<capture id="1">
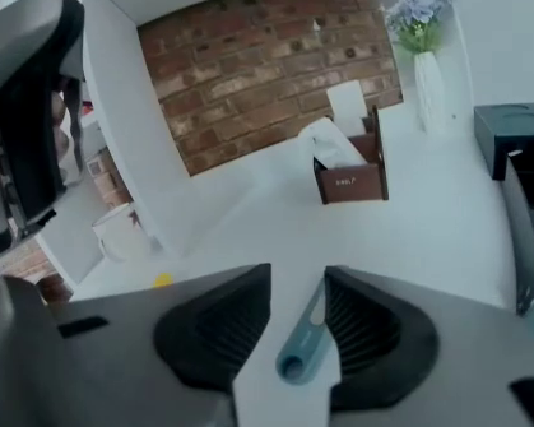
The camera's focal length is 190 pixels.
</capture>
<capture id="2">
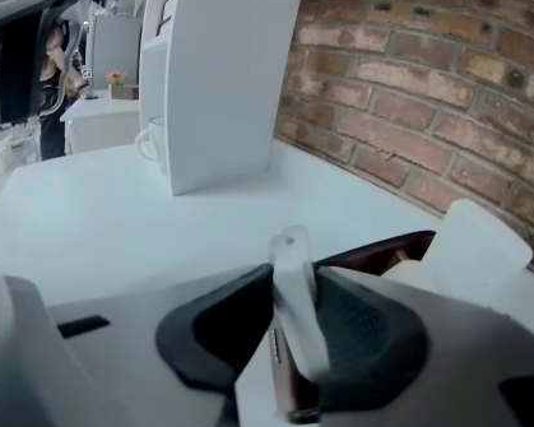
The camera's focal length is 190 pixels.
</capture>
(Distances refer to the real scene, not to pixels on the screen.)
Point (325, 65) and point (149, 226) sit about 17.9 in from each other.
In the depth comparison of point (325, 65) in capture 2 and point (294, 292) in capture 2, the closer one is point (294, 292) in capture 2.
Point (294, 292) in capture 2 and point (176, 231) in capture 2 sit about 9.0 in from each other.
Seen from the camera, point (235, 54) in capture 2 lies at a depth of 9.6 in.
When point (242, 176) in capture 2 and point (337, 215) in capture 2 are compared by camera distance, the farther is point (242, 176) in capture 2.
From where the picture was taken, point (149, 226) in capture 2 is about 10.9 in away.
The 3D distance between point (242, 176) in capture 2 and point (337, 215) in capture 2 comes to 8.5 in.
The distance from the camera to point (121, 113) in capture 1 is 9.6 in.
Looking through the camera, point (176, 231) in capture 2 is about 11.0 in away.
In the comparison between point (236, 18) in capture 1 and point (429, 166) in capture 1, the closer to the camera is point (429, 166) in capture 1.
